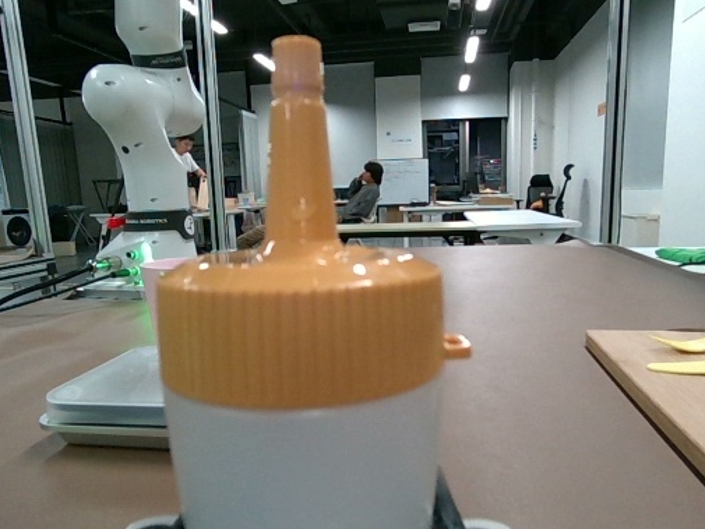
How far apart, point to point, are the point at [609, 232] and the bottle at [302, 431]? Measure in cm. Answer in a sentence.
=> The distance is about 166.6 centimetres.
Ranking the point at [184, 325] and the point at [638, 264] by distance from the camera, which comes out farther? Answer in a sentence.
=> The point at [638, 264] is farther.
How far is it from the point at [197, 124] over to the point at [184, 325]? Measure in cm. Tell me briefly.
=> Around 105.2 centimetres, point to point.
Roughly how far is the point at [450, 271] from the point at [392, 440] in the actual scene? Measure in cm. Answer in a sentence.
=> I get 104.0 centimetres.
From the camera, how far is the bottle at [302, 431]? Measure in cm. Answer in a sentence.
=> It's about 8.6 centimetres away.
